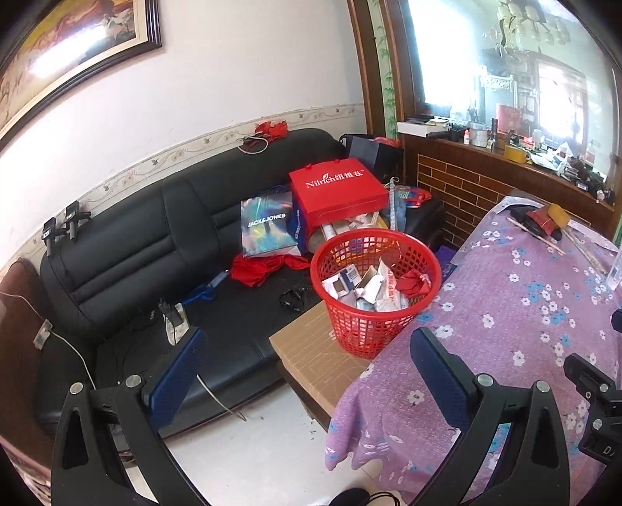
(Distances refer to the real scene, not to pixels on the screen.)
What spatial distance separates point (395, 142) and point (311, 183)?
60.3 centimetres

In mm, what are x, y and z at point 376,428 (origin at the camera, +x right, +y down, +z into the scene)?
(90, 227, 252)

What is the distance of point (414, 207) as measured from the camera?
3.340ft

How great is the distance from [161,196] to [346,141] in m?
1.00

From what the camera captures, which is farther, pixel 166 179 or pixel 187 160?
pixel 187 160

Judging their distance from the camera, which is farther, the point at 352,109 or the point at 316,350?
the point at 352,109

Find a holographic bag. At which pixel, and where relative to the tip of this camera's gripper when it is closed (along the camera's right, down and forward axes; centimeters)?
[266, 228], offset (-17.3, -16.0, 82.5)

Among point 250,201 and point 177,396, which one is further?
point 250,201

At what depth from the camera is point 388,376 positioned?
0.816 ft

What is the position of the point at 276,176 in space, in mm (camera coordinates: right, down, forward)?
(-160, -403, 1114)

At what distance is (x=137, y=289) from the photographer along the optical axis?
833 mm

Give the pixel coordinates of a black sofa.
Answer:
(136,241)

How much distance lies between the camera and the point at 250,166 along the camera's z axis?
41.54 inches

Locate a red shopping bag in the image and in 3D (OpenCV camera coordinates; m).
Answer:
[338, 191], at (0.118, -0.275, 0.940)

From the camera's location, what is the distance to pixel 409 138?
1.12 metres

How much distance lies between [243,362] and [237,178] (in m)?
0.79

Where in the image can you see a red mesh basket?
(375, 290)

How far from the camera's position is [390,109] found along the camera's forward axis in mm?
1240

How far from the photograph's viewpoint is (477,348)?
0.808 ft

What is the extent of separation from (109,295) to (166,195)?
0.53 meters

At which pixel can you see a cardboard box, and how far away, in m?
(311, 350), 0.456 m

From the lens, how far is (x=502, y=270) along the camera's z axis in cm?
34.3
